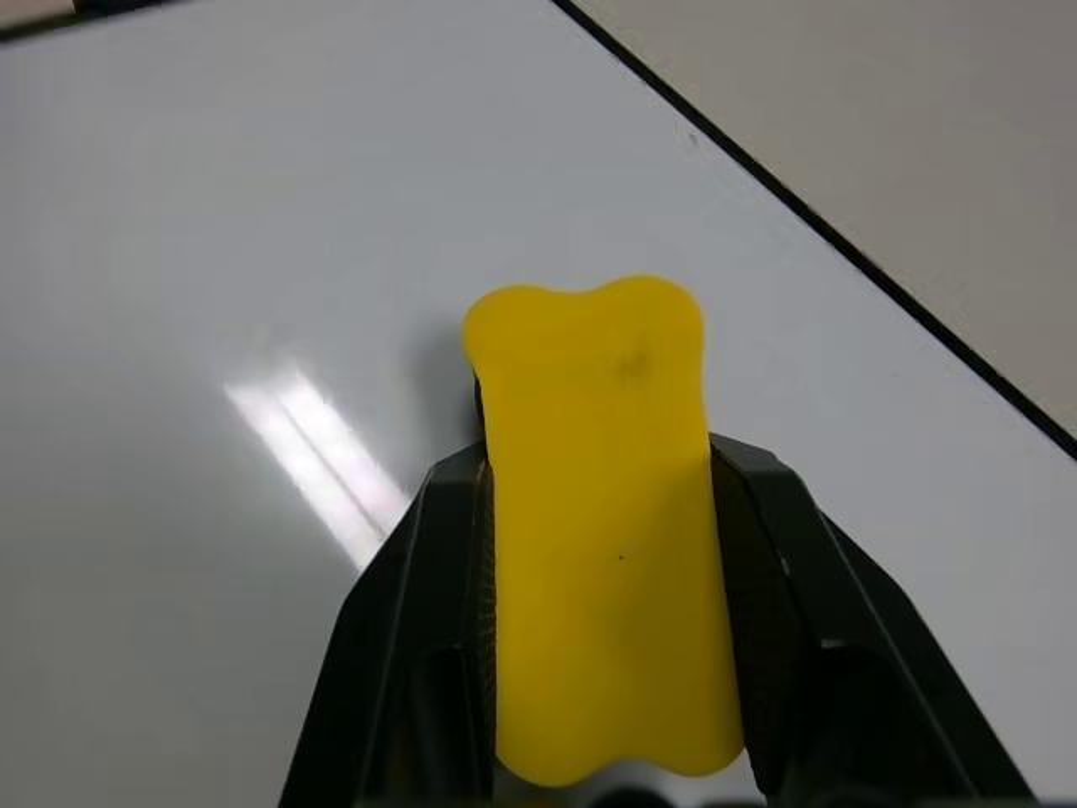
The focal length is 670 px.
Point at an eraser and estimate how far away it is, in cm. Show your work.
Position in the image: (603, 520)
Edges: (582, 291), (620, 759)
Span in pixels = sqrt((620 - 582)^2 + (759 - 291)^2) = 470 px
True span ≈ 6.1 cm
Distance = focal length * true span / span in pixels = 670 * 6.1 / 470 = 8.7 cm
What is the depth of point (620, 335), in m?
0.095
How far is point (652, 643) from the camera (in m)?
0.080
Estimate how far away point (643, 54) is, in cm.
14.6
